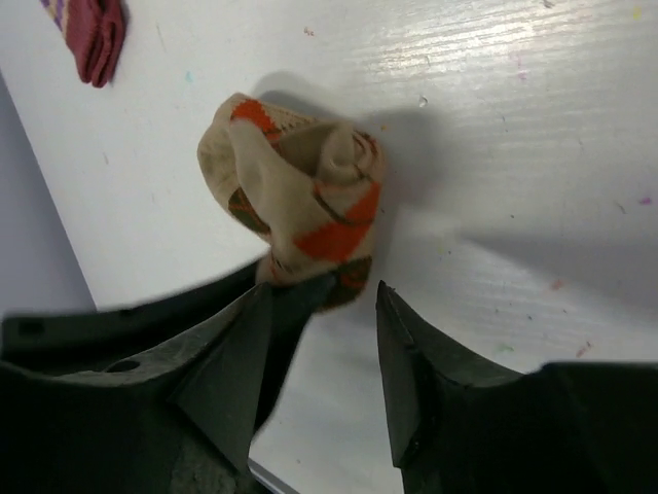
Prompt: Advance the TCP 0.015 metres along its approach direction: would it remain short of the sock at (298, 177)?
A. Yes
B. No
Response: A

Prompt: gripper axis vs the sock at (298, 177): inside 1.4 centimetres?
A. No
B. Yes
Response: A

